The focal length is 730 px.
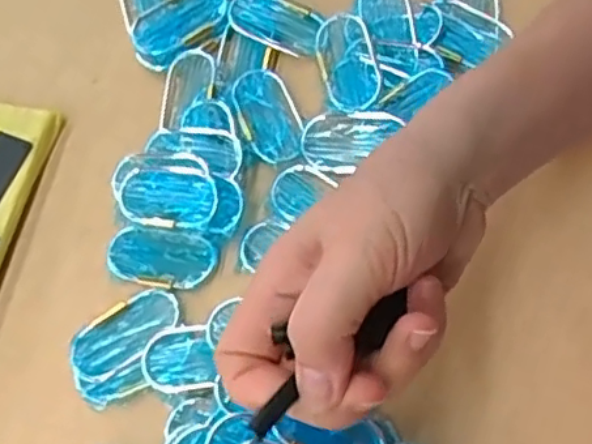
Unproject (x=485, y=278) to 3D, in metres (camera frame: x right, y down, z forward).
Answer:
(0.091, 0.027, 0.340)

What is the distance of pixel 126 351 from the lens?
0.380 metres

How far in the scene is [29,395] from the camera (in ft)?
1.282

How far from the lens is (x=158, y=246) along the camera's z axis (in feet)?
1.296

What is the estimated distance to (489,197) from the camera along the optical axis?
0.982ft

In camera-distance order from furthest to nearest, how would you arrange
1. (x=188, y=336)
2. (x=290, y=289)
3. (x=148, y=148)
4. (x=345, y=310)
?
1. (x=148, y=148)
2. (x=188, y=336)
3. (x=290, y=289)
4. (x=345, y=310)

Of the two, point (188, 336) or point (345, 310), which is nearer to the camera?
point (345, 310)

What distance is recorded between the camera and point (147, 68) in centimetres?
43.6

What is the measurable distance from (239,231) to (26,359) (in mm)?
125

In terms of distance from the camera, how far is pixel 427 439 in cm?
33.2

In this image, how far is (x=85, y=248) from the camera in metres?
0.409

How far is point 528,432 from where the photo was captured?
12.68 inches

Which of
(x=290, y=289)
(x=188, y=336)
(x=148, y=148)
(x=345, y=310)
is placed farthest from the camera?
(x=148, y=148)

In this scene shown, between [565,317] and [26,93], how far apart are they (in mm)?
329

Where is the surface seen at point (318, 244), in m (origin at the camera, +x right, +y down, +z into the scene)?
(0.009, 0.009, 0.277)

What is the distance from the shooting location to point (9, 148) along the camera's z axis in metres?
0.430

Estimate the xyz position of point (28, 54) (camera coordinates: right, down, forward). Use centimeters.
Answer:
(-15.5, -9.9, 46.0)

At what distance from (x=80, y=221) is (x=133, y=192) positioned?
0.122 feet

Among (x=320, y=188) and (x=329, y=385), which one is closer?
(x=329, y=385)

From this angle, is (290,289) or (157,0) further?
(157,0)

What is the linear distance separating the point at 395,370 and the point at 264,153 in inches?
6.79

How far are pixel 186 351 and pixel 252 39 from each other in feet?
0.582

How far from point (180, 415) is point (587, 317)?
20.0 centimetres
